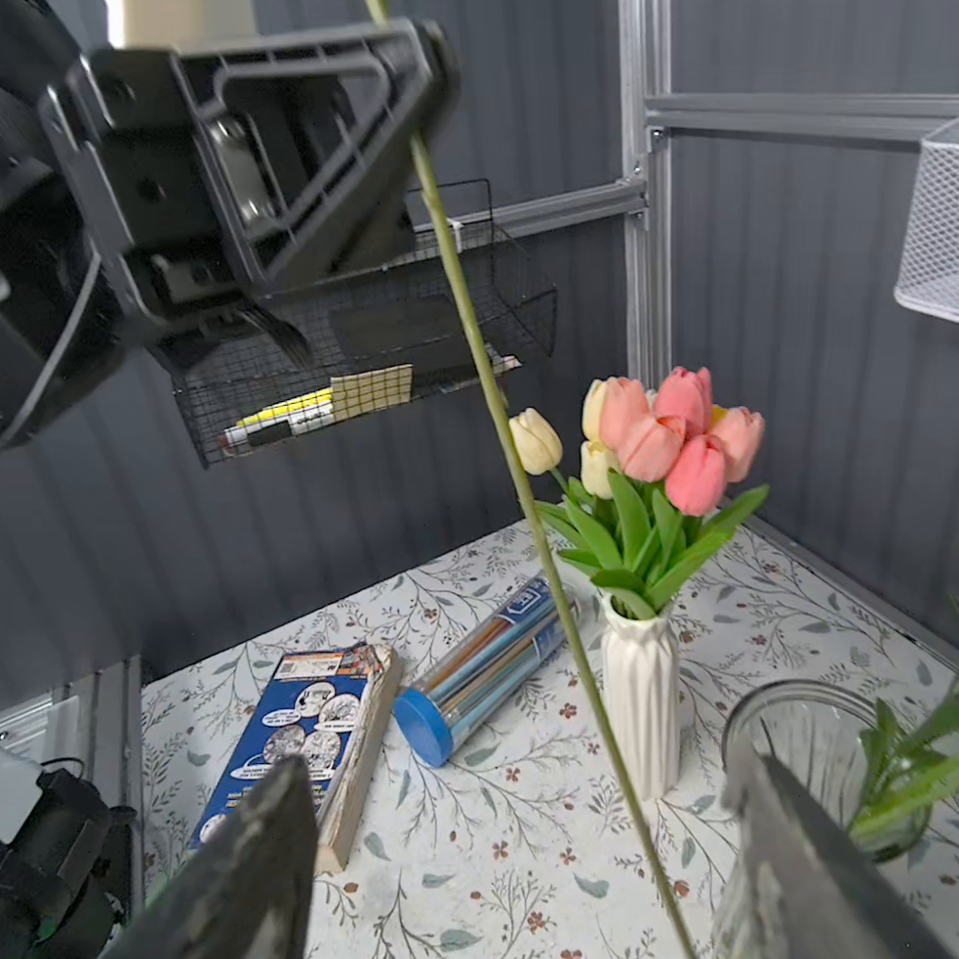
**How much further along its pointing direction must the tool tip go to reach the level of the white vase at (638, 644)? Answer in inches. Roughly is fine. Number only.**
12

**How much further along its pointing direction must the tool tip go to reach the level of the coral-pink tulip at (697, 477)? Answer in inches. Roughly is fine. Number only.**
10

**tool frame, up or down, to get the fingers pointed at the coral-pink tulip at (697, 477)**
down

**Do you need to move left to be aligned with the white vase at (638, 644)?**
no

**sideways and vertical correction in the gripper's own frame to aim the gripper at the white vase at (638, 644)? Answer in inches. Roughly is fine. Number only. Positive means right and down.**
(3, 10)

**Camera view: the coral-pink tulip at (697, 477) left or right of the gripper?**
right

